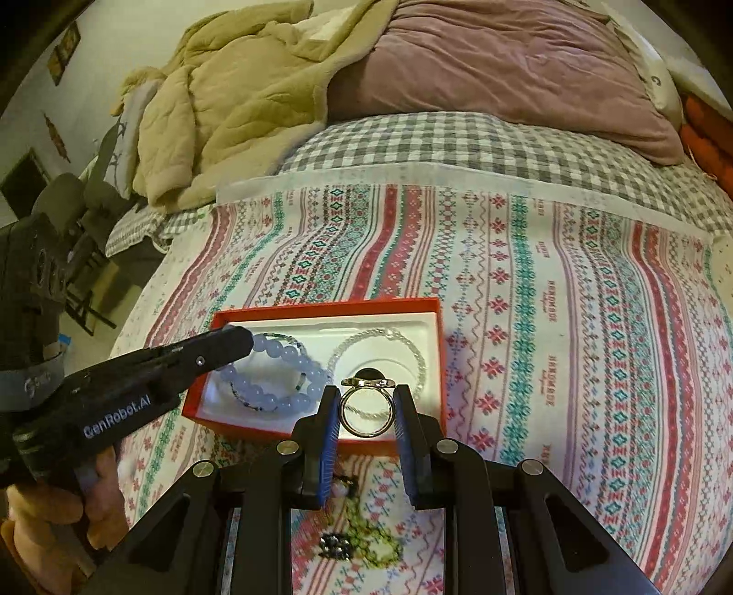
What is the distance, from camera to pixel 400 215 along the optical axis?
1.042 ft

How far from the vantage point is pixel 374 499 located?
168mm

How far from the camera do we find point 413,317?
191 millimetres

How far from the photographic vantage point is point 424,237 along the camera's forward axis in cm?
29.6

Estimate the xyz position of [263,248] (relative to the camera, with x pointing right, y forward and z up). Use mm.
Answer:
(-135, 339, 96)

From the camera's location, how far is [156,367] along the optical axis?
0.309ft

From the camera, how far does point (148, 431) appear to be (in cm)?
23.1

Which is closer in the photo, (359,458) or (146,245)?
(359,458)

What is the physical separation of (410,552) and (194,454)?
8.10 inches

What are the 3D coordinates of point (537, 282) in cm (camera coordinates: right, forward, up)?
(15.2, 21.9, 3.6)

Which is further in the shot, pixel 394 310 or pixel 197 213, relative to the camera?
pixel 197 213

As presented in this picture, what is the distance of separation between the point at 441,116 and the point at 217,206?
40.4cm

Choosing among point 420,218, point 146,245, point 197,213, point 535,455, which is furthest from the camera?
point 146,245

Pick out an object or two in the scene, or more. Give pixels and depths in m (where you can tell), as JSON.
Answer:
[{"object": "clear bead bracelet", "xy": [412, 348]}, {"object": "red box", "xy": [321, 311], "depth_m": 0.201}, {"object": "gold ring", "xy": [367, 408]}, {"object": "blue bead bracelet", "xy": [293, 362]}]

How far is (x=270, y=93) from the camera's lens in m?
0.403

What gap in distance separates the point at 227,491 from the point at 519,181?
367mm

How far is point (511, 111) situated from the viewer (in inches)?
14.21

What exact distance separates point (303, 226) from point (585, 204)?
14.04 inches
